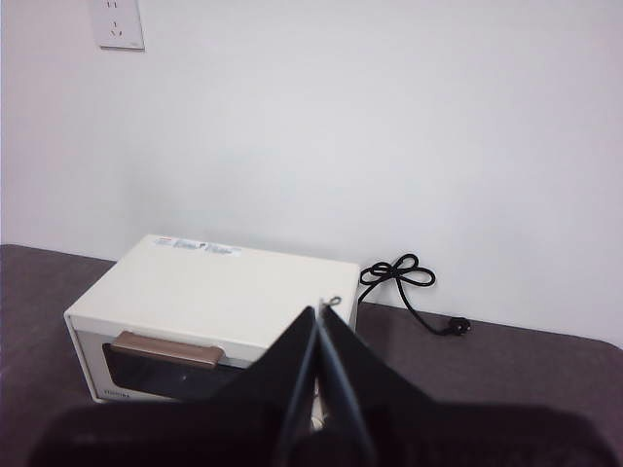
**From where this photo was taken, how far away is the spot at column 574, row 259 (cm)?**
79.3 centimetres.

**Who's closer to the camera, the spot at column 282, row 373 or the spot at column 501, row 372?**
The spot at column 282, row 373.

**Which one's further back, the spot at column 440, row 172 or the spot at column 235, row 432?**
The spot at column 440, row 172.

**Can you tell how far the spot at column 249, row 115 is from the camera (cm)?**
79.0 centimetres.

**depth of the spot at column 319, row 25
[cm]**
69.6 centimetres.

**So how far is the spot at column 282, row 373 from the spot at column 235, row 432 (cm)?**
3.6 centimetres.

